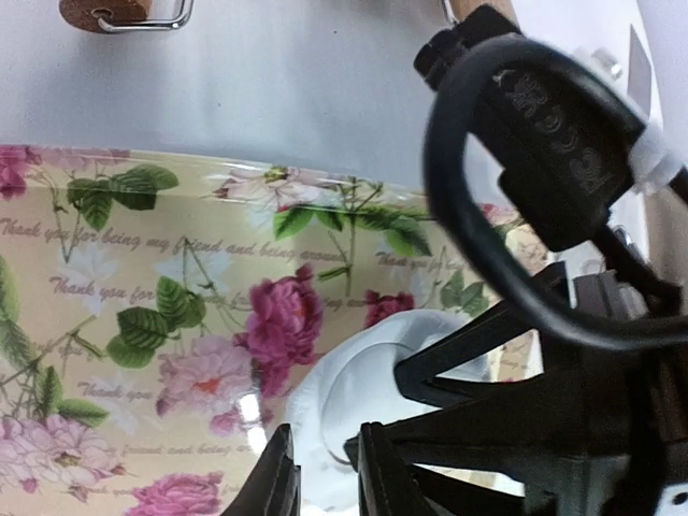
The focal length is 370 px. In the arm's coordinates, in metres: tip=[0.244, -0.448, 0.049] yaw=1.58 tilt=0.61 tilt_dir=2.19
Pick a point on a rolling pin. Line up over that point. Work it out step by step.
Rolling pin: pixel (80, 13)
Going straight down, the gripper lands at: (283, 383)
Error right in the picture ≈ -0.069 m
Error up in the picture ≈ 0.126 m
Picture right, in the arm's axes = (cos(yaw), sin(yaw)) = (cos(1.58), sin(1.58)) = (-0.009, 1.000)
Picture up, in the arm's axes = (-sin(yaw), cos(yaw)) = (-1.000, -0.009)
Move = error right × picture right + error up × picture up = -0.069 × (-0.009, 1.000) + 0.126 × (-1.000, -0.009) = (-0.125, -0.070) m
Goal = tip + move = (0.244, -0.448) + (-0.125, -0.070) = (0.119, -0.518) m
Distance to move = √((-0.125)² + (-0.070)²) = 0.143 m
Lined up to begin with (within 0.02 m)? 0.143 ≥ 0.02, so no
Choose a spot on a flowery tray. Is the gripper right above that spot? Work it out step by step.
Flowery tray: pixel (177, 287)
Going straight down, the gripper lands at: (283, 383)
Error right in the picture ≈ -0.034 m
Error up in the picture ≈ 0.039 m
Picture right, in the arm's axes = (cos(yaw), sin(yaw)) = (cos(1.58), sin(1.58)) = (-0.009, 1.000)
Picture up, in the arm's axes = (-sin(yaw), cos(yaw)) = (-1.000, -0.009)
Move = error right × picture right + error up × picture up = -0.034 × (-0.009, 1.000) + 0.039 × (-1.000, -0.009) = (-0.039, -0.034) m
Goal = tip + move = (0.244, -0.448) + (-0.039, -0.034) = (0.205, -0.482) m
Distance to move = √((-0.039)² + (-0.034)²) = 0.052 m
Lined up (within 0.02 m)? 0.052 ≥ 0.02, so no
